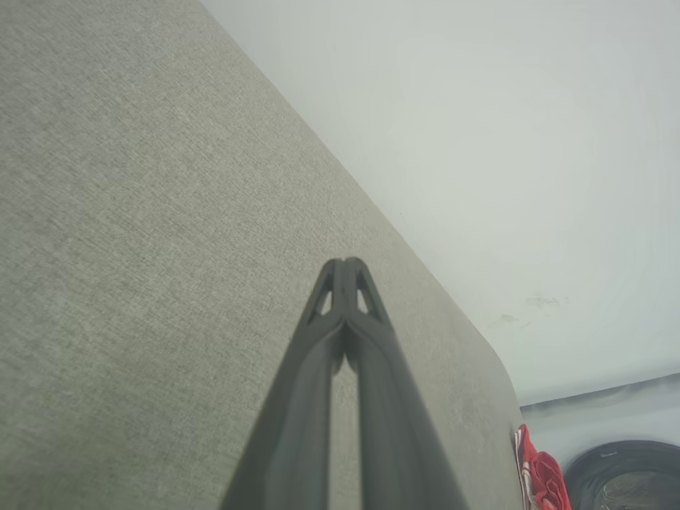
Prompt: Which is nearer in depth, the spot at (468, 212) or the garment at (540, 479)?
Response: The garment at (540, 479).

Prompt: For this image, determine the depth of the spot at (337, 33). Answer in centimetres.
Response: About 51.2 cm.

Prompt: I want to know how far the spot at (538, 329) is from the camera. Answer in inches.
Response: About 35.6 in.

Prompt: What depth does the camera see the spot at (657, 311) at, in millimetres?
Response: About 817 mm.

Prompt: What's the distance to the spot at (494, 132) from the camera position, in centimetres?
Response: About 58.3 cm.

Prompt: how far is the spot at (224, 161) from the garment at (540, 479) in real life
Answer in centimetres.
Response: About 57.7 cm.

